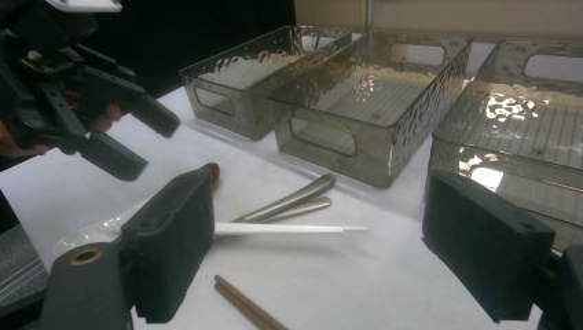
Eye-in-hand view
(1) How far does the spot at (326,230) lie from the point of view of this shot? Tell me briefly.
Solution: Roughly 26.8 cm from the viewpoint.
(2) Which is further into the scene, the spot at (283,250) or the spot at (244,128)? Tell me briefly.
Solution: Farther: the spot at (244,128)
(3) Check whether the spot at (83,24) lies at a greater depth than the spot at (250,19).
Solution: No
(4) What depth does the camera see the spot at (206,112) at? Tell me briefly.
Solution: About 45.2 cm.
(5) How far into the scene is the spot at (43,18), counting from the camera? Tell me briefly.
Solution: About 19.5 cm.
